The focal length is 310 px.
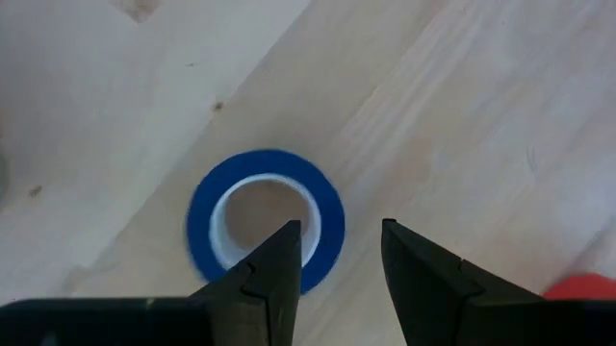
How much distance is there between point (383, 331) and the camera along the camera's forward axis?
5.99 inches

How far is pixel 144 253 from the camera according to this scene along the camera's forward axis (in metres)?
0.136

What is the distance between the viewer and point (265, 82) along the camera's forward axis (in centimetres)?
13.5

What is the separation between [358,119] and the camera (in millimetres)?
141

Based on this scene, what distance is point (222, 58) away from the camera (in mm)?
132

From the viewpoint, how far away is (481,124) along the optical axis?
0.148 m

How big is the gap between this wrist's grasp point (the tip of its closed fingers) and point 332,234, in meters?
0.012

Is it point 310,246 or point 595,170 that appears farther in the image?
point 595,170

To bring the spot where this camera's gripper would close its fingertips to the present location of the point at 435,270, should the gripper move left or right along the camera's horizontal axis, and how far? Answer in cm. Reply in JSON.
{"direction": "right", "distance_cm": 1.8}

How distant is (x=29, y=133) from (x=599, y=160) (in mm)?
264

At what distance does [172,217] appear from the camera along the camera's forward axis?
0.136 metres

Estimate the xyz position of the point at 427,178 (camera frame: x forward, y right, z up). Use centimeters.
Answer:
(14.7, 5.6, -0.1)

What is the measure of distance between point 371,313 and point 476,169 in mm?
87

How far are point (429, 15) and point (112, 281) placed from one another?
7.27 inches

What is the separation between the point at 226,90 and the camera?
0.438 ft

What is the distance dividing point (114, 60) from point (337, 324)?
0.153m

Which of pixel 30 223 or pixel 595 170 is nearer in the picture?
pixel 30 223

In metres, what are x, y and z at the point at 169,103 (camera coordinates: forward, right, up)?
(0.131, -0.060, 0.031)

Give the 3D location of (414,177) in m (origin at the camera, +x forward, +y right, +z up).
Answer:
(0.147, 0.049, -0.001)

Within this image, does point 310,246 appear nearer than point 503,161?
Yes

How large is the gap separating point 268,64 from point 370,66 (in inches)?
1.79

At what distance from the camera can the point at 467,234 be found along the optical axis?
0.152 m

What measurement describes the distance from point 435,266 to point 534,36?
5.52 inches

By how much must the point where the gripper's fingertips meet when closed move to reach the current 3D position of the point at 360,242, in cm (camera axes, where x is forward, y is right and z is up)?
(3.7, 1.3, -1.2)

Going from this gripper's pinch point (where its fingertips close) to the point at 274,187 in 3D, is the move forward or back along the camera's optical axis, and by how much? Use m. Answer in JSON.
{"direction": "forward", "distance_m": 0.030}
